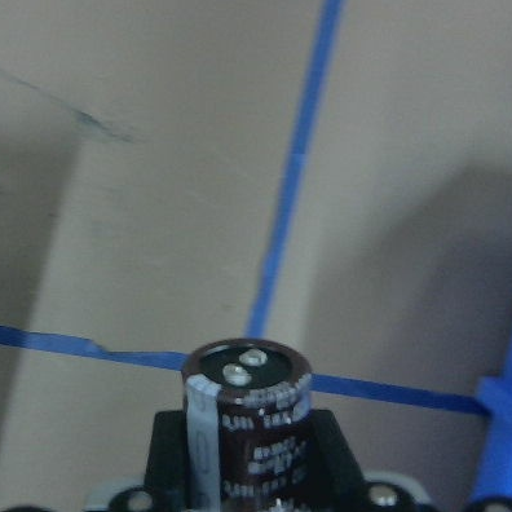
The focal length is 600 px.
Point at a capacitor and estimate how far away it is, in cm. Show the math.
Location: (245, 384)
Endpoints: (188, 437), (308, 437)
Size in pixels = 308 - 188 = 120 px
True size ~ 2.7 cm
Distance = focal length * true size / size in pixels = 600 * 2.7 / 120 = 13.5 cm
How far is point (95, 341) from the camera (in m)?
0.30
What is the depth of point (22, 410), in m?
0.30
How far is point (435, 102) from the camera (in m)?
0.30
